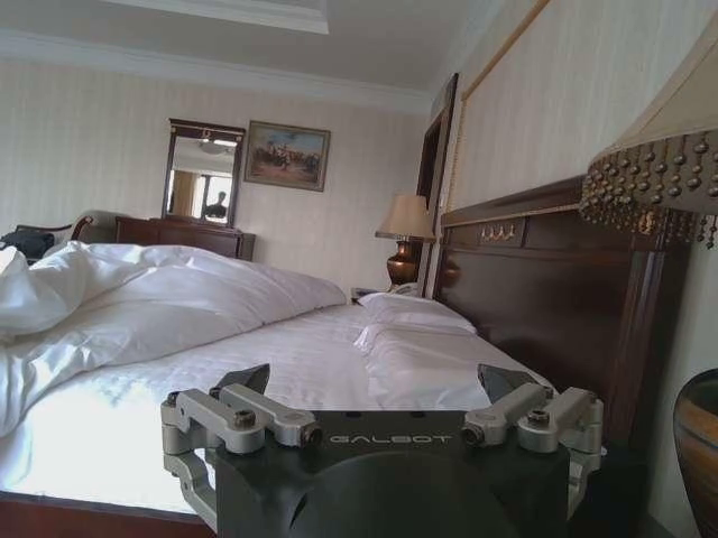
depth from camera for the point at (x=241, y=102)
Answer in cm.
Somewhere near 432.4 cm.
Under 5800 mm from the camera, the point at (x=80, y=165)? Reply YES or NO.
YES
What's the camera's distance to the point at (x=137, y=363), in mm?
Roughly 1059 mm.
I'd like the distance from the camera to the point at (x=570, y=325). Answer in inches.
Depth: 44.7 in.
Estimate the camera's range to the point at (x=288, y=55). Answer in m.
Somewhere near 3.882 m.
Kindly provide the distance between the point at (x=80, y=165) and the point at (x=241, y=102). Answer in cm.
Around 173.0 cm.
